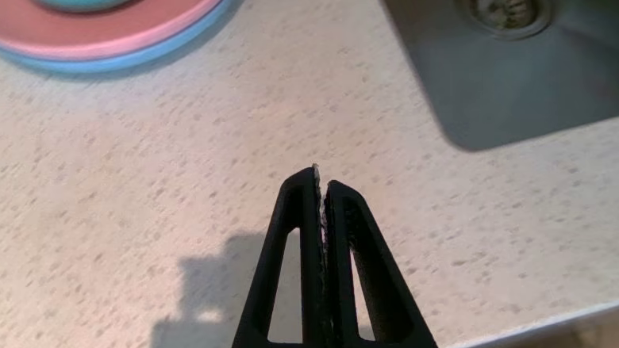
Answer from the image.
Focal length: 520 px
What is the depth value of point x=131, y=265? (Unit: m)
~0.265 m.
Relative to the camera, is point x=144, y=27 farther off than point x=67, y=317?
Yes.
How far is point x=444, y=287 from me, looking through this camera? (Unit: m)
~0.268 m.
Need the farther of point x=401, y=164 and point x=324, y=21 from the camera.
Point x=324, y=21.
